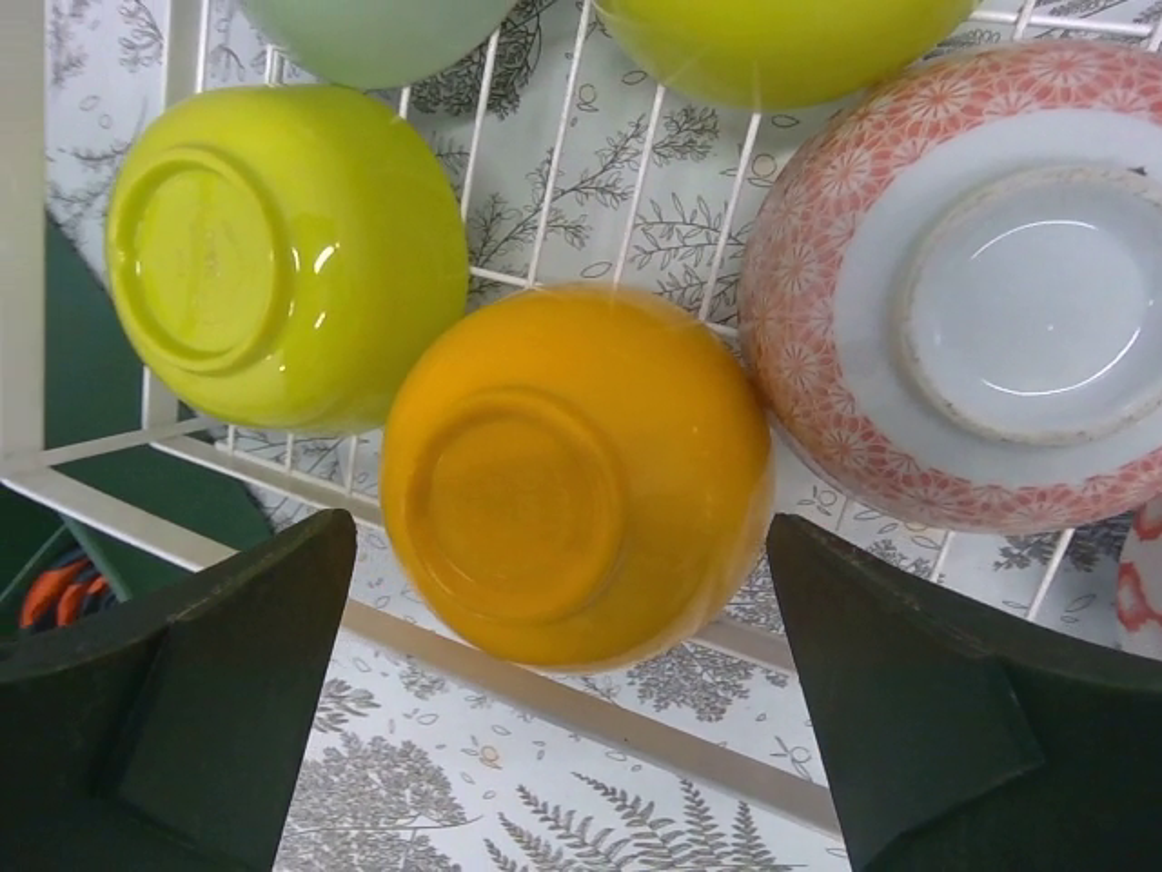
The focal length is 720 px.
Between the pale green bowl seen at (x=374, y=28) and the orange bowl seen at (x=572, y=482), what's the distance in millimeters? No need to be exact. Tell me briefly.
Answer: About 134 mm, straight-line.
How far is the lime-yellow bowl seen at (x=284, y=253) from me, looking through this camera in millimeters? No need to be exact. Tell me briefly.
Answer: Approximately 179 mm.
Estimate the lime-yellow bowl seen at (x=284, y=253)'s real width, not how big it looks in the image. In millimeters, please. No need to be exact. Tell me briefly.
Answer: 101 mm
Tell me which of the pale green bowl seen at (x=374, y=28) and the orange bowl seen at (x=572, y=482) is more distant from the lens. Answer in a sentence.
Answer: The pale green bowl is farther.
Estimate the distance from the camera to the pink-patterned bowl seen at (x=979, y=329). In millimeters, please. No need to be exact. Tell me briefly.
Answer: Around 130 mm.
